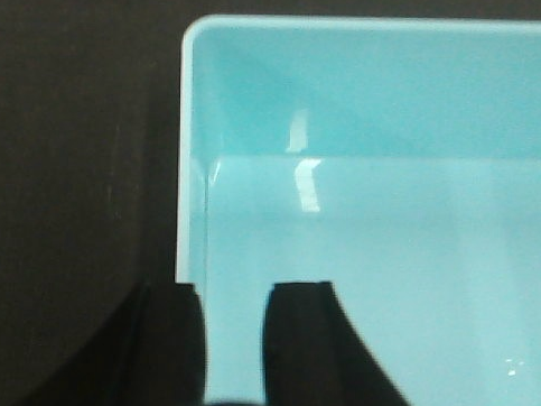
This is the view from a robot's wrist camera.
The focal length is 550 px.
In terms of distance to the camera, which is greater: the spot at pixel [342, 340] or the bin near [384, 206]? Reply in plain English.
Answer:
Of the spot at pixel [342, 340] and the bin near [384, 206], the one with the larger depth is the bin near [384, 206].
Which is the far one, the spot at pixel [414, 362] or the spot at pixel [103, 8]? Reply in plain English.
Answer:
Looking at the spot at pixel [414, 362] and the spot at pixel [103, 8], the one further back is the spot at pixel [103, 8].
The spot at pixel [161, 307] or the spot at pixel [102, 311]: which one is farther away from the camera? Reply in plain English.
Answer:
Between the spot at pixel [102, 311] and the spot at pixel [161, 307], the one that lies farther from the camera is the spot at pixel [102, 311].
